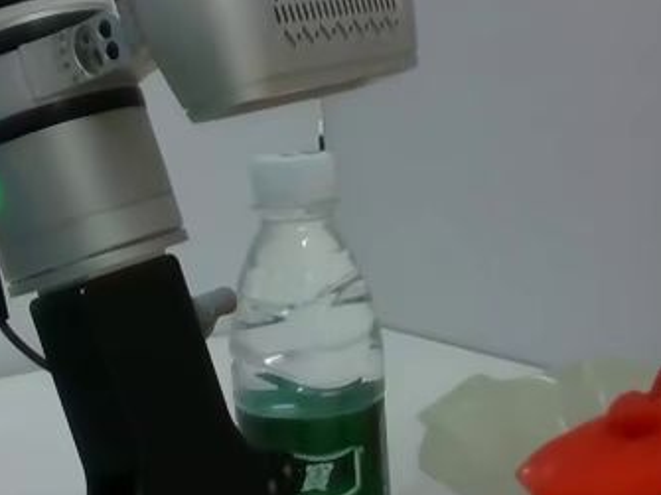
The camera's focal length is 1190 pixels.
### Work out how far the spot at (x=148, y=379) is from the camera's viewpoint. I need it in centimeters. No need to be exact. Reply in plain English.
33cm, roughly.

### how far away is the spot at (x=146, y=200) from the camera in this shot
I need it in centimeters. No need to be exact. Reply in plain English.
About 33cm.

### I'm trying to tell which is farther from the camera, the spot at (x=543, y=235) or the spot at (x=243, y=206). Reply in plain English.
Probably the spot at (x=243, y=206).

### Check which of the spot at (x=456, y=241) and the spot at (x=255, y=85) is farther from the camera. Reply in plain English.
The more distant is the spot at (x=456, y=241).

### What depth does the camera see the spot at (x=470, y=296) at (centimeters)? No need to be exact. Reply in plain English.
Roughly 89cm from the viewpoint.

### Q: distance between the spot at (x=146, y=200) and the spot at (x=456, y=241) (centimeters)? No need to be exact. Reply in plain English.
Close to 58cm.

